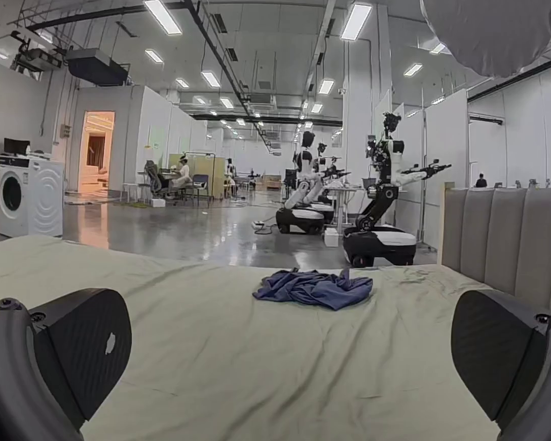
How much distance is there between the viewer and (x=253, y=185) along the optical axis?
769.7 centimetres

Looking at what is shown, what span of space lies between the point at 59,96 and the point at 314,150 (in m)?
7.422

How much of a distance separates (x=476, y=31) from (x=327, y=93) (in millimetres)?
7115

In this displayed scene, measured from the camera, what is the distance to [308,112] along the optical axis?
802.5 cm

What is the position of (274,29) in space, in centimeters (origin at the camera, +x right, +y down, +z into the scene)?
(-7.6, -514.5, 666.1)

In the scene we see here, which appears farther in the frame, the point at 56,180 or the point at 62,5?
the point at 62,5

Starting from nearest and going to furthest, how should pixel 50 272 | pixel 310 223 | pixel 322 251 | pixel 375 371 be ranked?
pixel 375 371 → pixel 50 272 → pixel 322 251 → pixel 310 223

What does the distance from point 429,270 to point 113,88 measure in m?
8.359

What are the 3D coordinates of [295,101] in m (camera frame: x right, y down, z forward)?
(0.593, -3.588, 8.229)

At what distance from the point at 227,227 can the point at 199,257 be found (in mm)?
1680

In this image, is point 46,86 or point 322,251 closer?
point 322,251

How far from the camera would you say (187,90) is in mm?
7854

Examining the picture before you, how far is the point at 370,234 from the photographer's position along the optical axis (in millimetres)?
2651

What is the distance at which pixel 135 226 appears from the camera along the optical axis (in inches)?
167.18

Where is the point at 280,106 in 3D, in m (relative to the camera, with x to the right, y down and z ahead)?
(0.138, -3.429, 8.231)

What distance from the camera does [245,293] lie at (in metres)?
0.907

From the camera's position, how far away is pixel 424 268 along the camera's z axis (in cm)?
113.8

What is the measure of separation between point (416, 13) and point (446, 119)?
16.999 feet

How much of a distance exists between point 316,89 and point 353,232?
6.427 m

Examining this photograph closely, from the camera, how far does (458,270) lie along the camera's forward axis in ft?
3.380

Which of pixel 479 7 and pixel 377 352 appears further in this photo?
pixel 479 7

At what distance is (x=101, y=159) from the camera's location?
6.994m

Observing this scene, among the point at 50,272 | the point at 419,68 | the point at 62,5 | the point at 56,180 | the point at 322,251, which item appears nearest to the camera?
the point at 50,272
